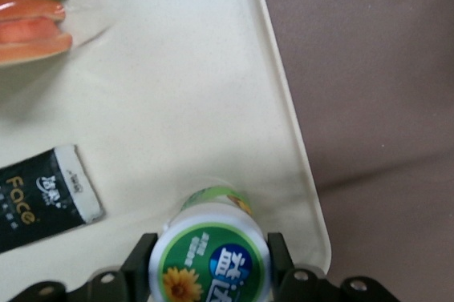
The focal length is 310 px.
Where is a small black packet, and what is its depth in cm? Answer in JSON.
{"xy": [32, 199], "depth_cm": 19.7}
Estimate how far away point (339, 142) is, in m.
0.207
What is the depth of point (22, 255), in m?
0.236
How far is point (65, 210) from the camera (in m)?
0.198
